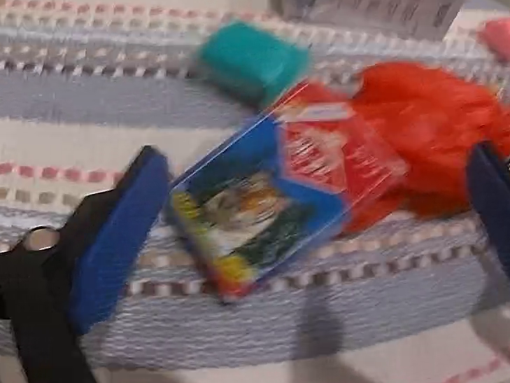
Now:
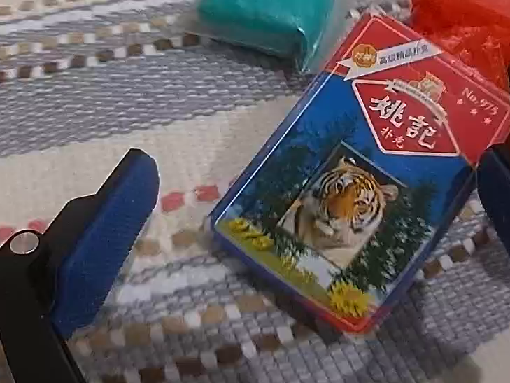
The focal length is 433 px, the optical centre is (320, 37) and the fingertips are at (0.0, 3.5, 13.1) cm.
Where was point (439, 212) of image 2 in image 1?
[315, 227]
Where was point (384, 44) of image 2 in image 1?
[311, 103]
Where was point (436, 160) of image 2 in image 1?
[323, 191]
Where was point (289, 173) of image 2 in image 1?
[220, 174]
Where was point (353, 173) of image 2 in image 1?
[264, 183]
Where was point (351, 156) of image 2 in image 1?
[265, 172]
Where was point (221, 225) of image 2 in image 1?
[172, 198]
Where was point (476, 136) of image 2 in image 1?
[359, 182]
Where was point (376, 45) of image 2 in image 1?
[305, 102]
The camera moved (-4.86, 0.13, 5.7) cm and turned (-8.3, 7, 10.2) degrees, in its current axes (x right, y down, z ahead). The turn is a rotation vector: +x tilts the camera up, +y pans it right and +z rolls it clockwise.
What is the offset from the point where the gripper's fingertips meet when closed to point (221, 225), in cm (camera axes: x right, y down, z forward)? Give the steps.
Match in image 1: (172, 198)
Lens distortion: too large to triangulate
Depth by eye ≈ 11.7 cm
Right of the camera ≈ -2.9 cm
Down from the camera ≈ 5.6 cm
From the fingertips = (right, down, depth) − fingertips = (-2.9, 5.6, 11.7) − (0.0, 3.5, 13.1) = (-2.9, 2.1, -1.4) cm
Would closing now pinch that exact spot? maybe
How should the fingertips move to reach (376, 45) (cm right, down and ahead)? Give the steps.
Match in image 1: (305, 102)
Lens distortion: small
With the camera's turn undone = (305, 102) rotated by (8.3, -7, -10.2) degrees = (258, 46)
Shift in x = 258 − 376 = -118 px
Pixels from centre = 258 − 320 = -62 px
Depth = (focal length × move right − pixels from centre × move ahead) / shift = (433 × (-4.86) − (-62) × 5.7) / (-118) = (-2104.38 − (-353.4)) / (-118) = -1750.98 / (-118) = 14.8 cm
Right of the camera = (x − centre x) × depth / focal length = (376 − 320) × 14.8 / 433 = 1.9 cm
Down from the camera = (y − centre y) × depth / focal length = (45 − 37) × 14.8 / 433 = 0.3 cm
From the fingertips = (right, down, depth) − fingertips = (1.9, 0.3, 14.8) − (0.0, 3.5, 13.1) = (1.9, -3.2, 1.7) cm
Would closing now pinch that exact spot? no
